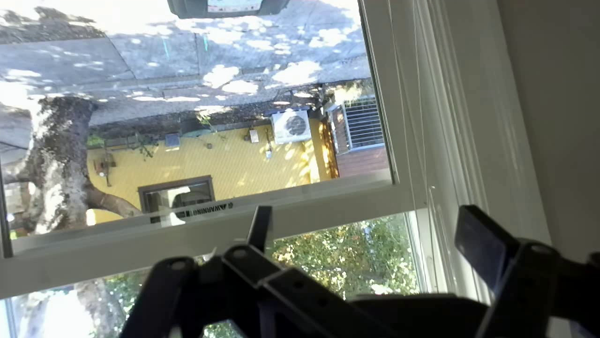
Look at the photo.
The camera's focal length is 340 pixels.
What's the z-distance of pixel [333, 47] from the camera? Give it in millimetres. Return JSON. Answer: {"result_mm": 516}
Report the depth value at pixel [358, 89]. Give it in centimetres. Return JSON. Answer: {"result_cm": 50.6}
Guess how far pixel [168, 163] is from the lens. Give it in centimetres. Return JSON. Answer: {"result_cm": 46.1}
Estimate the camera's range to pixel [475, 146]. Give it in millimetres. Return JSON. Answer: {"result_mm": 441}
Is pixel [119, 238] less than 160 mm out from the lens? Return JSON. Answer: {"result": false}
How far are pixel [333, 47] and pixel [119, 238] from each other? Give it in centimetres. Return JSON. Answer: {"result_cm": 38.5}
